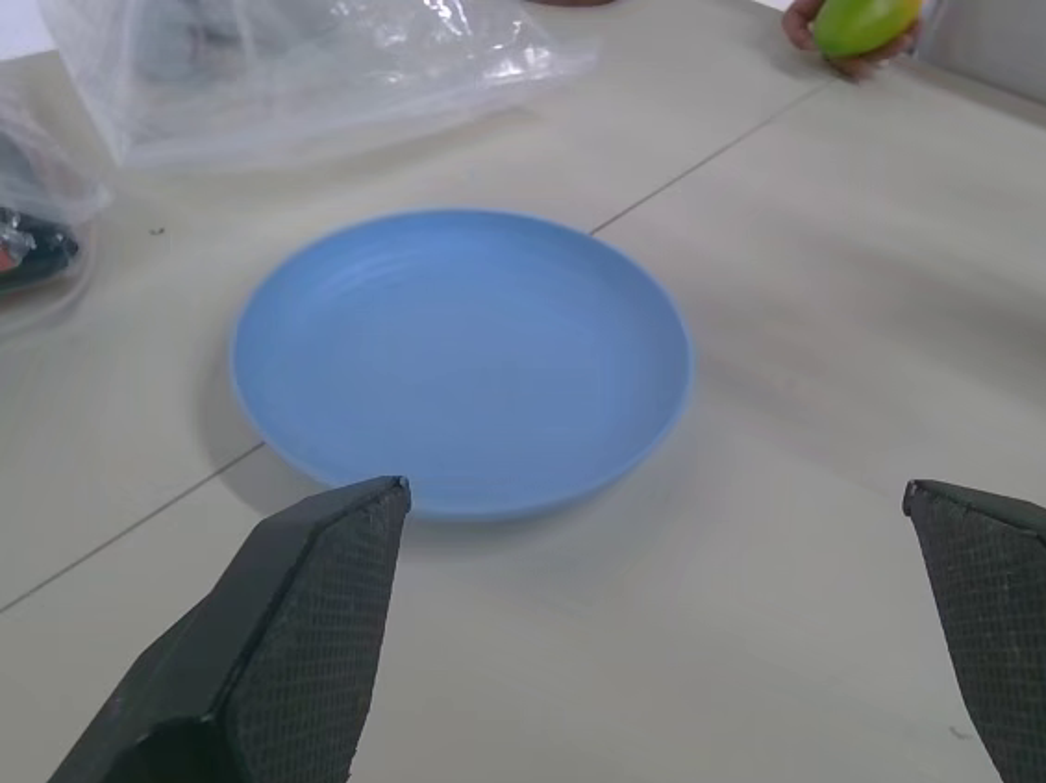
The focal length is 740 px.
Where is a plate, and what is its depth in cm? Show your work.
Location: (460, 358)
Edge pixels: (232, 363), (693, 363)
Span in the image = 693 - 232 = 461 px
Real span ≈ 18.4 cm
Depth = focal length × real span / span in the image = 740 × 18.4 / 461 = 29.5 cm
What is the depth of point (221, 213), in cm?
38.1
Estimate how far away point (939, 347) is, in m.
0.37
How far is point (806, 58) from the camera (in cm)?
63.0
